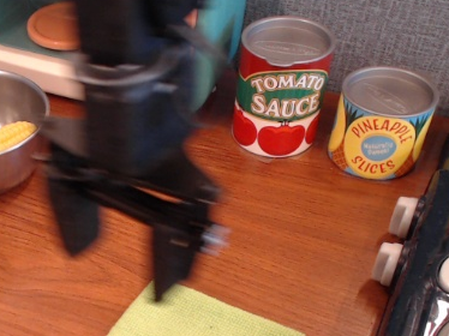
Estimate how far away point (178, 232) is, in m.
0.297
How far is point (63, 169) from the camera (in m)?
0.335
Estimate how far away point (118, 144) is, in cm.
29.2
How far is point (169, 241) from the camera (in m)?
0.301
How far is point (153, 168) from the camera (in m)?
0.302
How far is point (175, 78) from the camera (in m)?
0.295
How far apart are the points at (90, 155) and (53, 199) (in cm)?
4.1
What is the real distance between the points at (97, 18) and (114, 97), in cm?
3.0
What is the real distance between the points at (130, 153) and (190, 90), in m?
0.041
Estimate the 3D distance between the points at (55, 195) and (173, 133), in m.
0.063
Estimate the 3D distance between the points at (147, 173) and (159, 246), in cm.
3.1
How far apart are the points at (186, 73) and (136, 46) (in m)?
0.041
